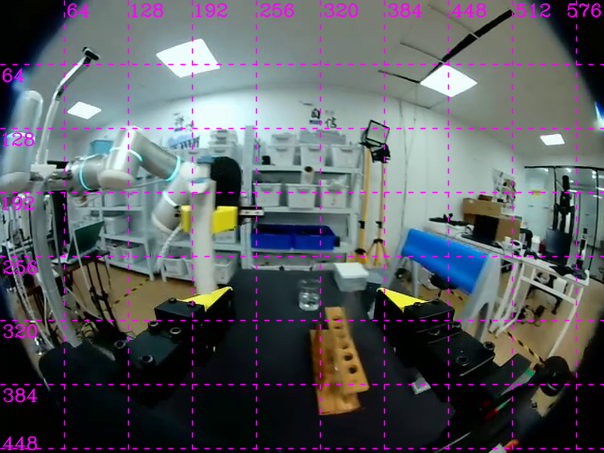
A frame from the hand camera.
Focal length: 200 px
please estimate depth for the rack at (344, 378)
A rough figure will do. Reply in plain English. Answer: Close to 0.2 meters.
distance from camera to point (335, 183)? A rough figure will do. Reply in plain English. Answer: I'd say 1.8 meters.
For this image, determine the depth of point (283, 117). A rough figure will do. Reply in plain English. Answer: Looks like 2.3 meters.
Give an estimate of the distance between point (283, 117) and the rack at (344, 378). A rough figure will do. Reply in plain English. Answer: About 2.7 meters.
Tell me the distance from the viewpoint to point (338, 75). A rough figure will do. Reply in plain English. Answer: That's 2.0 meters.
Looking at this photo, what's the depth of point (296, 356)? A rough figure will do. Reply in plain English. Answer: Its depth is about 0.4 meters.
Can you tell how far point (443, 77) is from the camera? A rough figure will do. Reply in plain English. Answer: I'd say 1.5 meters.
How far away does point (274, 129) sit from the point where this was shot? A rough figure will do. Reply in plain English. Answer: It's roughly 2.4 meters from the lens.
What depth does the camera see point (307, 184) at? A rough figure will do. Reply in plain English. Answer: About 1.9 meters.
